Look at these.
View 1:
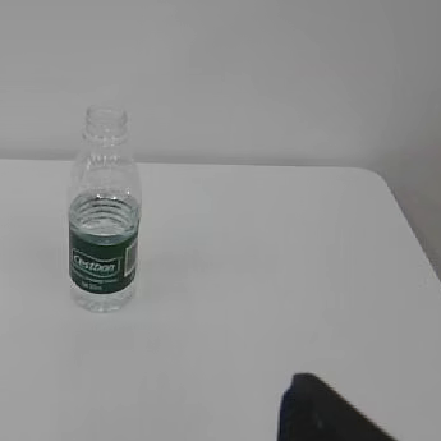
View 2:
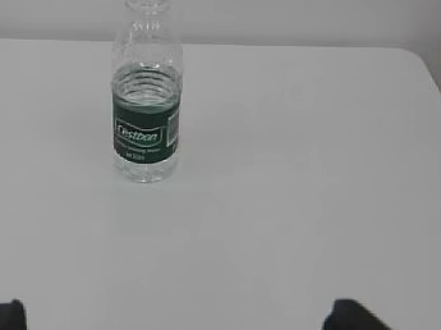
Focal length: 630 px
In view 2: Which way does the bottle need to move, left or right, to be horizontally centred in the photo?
Right.
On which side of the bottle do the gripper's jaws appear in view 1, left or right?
Right.
